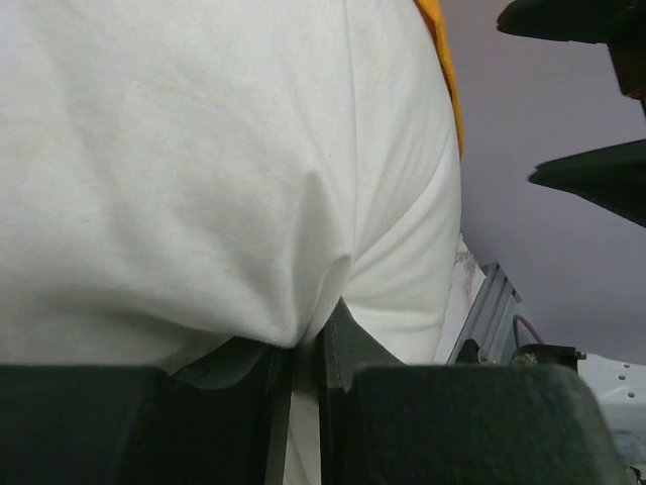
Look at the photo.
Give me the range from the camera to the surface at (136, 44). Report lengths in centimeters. 8.0
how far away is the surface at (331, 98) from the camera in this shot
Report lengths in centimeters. 10.2
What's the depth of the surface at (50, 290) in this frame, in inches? 3.0
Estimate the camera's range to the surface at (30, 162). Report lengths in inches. 2.9
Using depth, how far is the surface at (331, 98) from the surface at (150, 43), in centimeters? 4.3
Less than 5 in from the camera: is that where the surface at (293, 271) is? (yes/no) Yes
